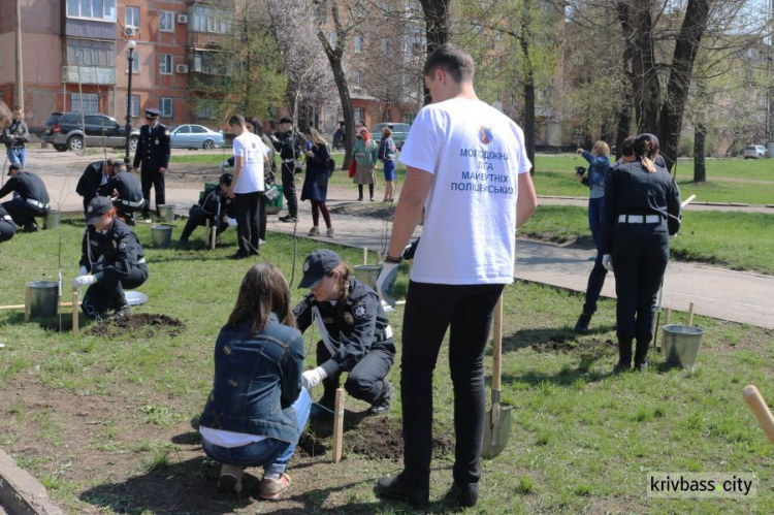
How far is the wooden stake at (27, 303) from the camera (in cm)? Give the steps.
Endpoints: (27, 284), (27, 321)
Physical size ≈ 34.2 cm
Size in pixels = 321 − 284 = 37 px
Focal length ≈ 830 px
Distance = focal length × physical size ÷ size in pixels = 830 × 34.2 ÷ 37 = 767.2 cm
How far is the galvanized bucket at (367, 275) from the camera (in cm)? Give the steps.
Endpoints: (352, 268), (382, 268)
Physical size ≈ 30.7 cm
Size in pixels = 382 − 352 = 30 px
Distance = focal length × physical size ÷ size in pixels = 830 × 30.7 ÷ 30 = 849.4 cm
